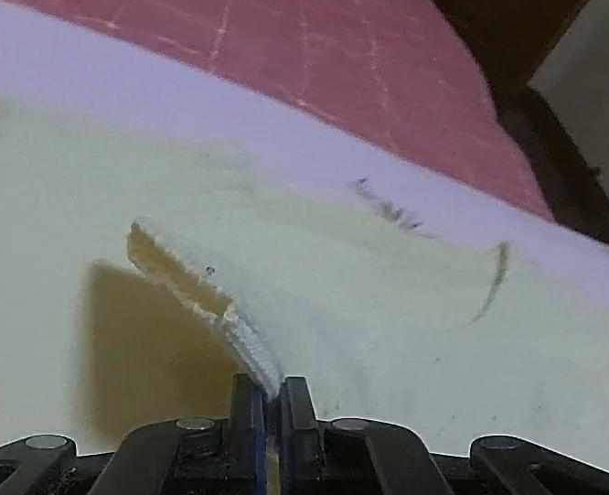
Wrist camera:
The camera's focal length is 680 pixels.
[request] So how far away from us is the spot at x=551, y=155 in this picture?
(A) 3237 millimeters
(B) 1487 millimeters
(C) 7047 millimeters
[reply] A
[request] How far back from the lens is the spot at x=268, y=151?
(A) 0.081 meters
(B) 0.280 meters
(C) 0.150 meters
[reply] B
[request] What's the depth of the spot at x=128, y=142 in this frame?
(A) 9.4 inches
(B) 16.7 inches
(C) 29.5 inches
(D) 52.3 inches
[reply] A
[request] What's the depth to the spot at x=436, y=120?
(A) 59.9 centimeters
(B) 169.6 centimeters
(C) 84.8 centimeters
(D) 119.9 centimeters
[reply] D
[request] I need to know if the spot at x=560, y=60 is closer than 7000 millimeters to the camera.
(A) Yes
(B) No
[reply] A
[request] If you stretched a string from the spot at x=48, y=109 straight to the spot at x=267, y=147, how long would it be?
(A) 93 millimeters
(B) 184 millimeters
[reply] A
